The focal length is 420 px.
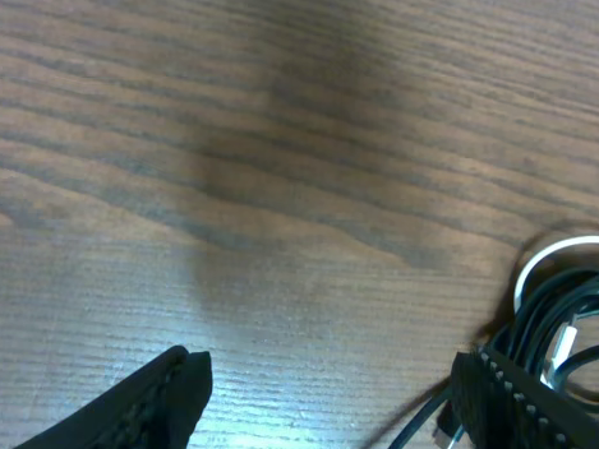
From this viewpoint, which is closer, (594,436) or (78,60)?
(594,436)

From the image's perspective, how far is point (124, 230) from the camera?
17.3 centimetres

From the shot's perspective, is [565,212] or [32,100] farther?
[565,212]

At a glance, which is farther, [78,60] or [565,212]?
[565,212]

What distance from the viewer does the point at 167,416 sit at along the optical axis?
0.082 m

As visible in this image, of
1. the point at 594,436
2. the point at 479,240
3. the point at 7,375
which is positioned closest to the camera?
the point at 594,436

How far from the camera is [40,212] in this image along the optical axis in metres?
0.169

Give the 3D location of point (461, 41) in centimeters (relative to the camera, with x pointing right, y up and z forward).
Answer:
(7.9, 8.9, 19.5)

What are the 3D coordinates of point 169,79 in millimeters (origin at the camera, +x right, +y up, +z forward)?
(-54, 60, 177)

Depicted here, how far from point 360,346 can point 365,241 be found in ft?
0.153

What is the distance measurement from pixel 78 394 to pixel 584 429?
173 millimetres

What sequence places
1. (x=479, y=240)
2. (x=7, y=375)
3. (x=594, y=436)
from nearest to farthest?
(x=594, y=436) < (x=7, y=375) < (x=479, y=240)

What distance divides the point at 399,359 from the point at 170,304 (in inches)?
4.04

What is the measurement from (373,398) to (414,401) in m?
0.020

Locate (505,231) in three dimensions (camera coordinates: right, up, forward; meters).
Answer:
(0.100, -0.003, 0.194)

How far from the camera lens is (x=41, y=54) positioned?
0.172 m

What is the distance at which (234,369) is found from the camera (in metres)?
0.176

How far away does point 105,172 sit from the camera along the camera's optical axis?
0.567ft

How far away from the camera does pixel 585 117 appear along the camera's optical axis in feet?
0.664

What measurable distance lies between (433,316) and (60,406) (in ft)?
0.521

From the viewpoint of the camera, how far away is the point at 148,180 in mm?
175

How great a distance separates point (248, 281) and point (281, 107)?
0.251ft

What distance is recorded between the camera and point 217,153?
0.179m
